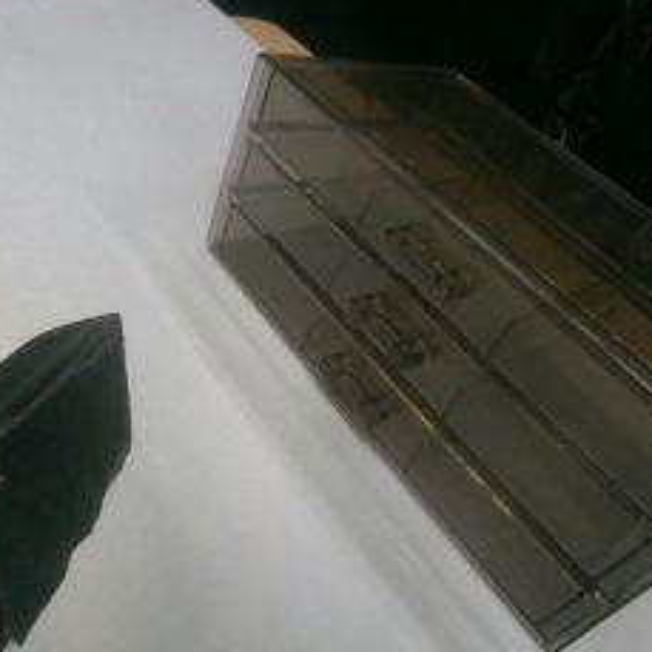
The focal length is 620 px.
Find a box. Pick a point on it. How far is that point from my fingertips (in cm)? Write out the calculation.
Where the fingertips would meet: at (389, 346), depth ~ 11.2 cm
Box: at (491, 303), depth ~ 20.4 cm
Forward = object depth - fingertip depth = 20.4 - 11.2 = 9.2 cm
Right of the fingertips ~ 4.1 cm
Down from the fingertips ~ -0.9 cm
Straight-line distance = sqrt(forward**2 + right**2 + down**2) = sqrt(9.2**2 + 4.1**2 + (-0.9)**2) = 10.1 cm
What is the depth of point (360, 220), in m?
0.239
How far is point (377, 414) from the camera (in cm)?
24.7
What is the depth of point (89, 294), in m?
0.265
